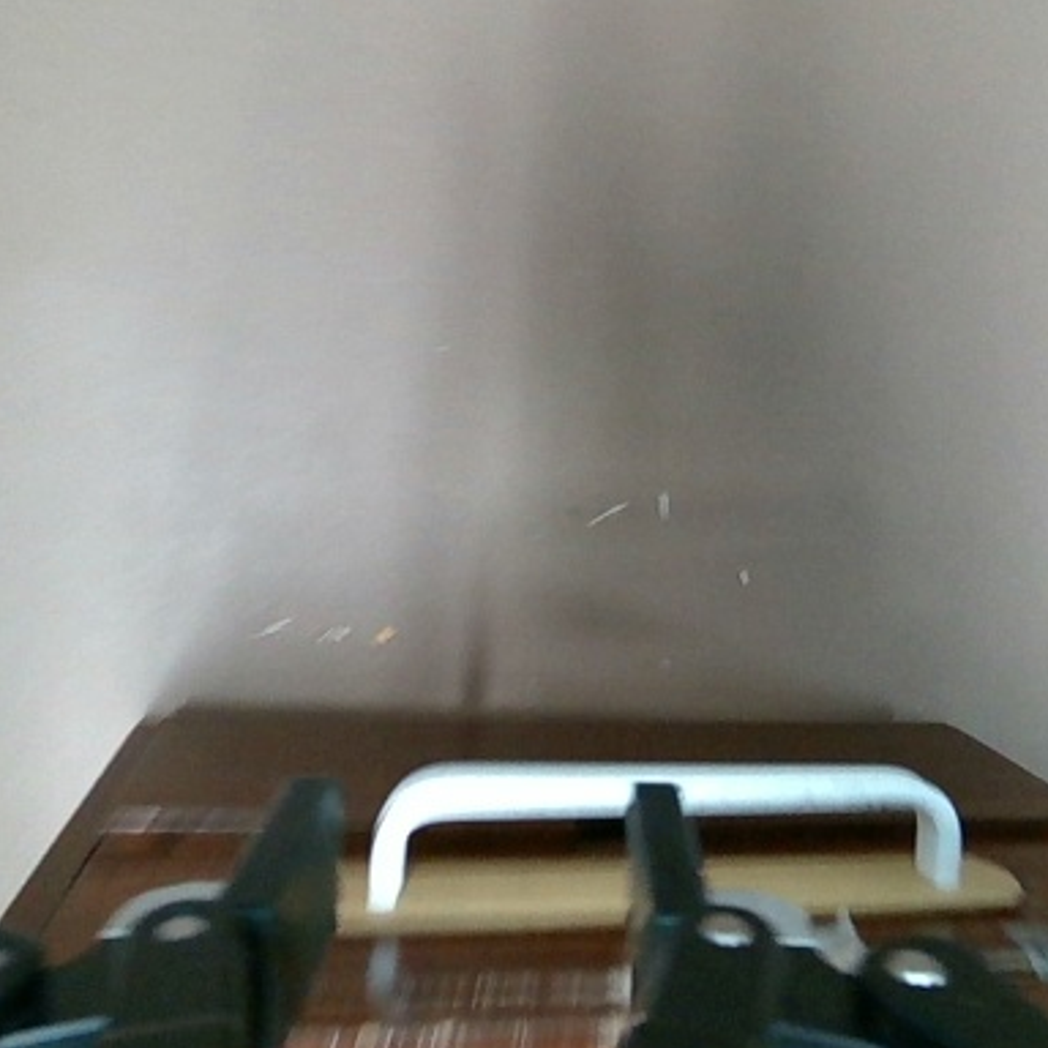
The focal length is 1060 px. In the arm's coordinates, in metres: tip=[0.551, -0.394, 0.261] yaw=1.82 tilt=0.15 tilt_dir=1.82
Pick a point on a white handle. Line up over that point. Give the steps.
White handle: pixel (465, 790)
Going straight down, the gripper lands at: (427, 539)
Error right in the picture: about 0.004 m
Error up in the picture: about -0.043 m
Picture right, in the arm's axes = (cos(yaw), sin(yaw)) = (cos(1.82), sin(1.82)) = (-0.247, 0.969)
Picture up, in the arm's axes = (-sin(yaw), cos(yaw)) = (-0.969, -0.247)
Move = error right * picture right + error up * picture up = 0.004 * (-0.247, 0.969) + (-0.043) * (-0.969, -0.247) = (0.041, 0.014) m
New position = tip + move = (0.551, -0.394) + (0.041, 0.014) = (0.592, -0.380) m
Distance to move = sqrt(0.041^2 + 0.014^2) = 0.043 m
Lined up to begin with (within 0.02 m)? 0.043 >= 0.02, so no
